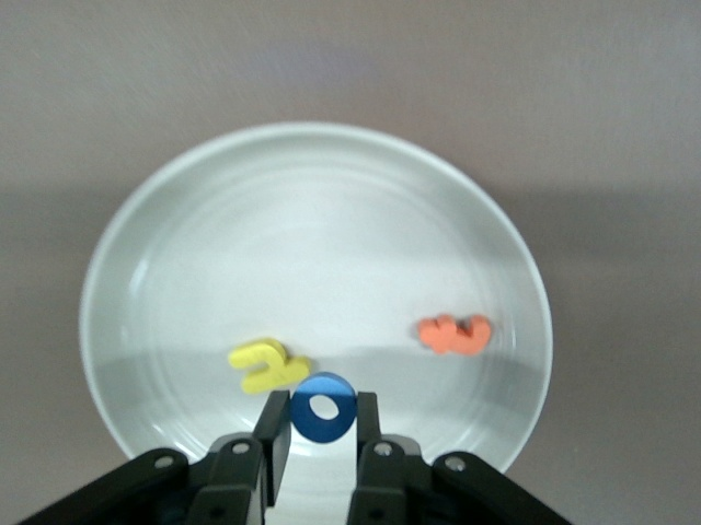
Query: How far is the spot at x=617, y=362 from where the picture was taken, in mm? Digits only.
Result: 202
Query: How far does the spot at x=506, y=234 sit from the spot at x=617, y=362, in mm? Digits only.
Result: 97
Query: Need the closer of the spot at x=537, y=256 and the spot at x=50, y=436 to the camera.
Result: spot at x=537, y=256
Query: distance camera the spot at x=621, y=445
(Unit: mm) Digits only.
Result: 215
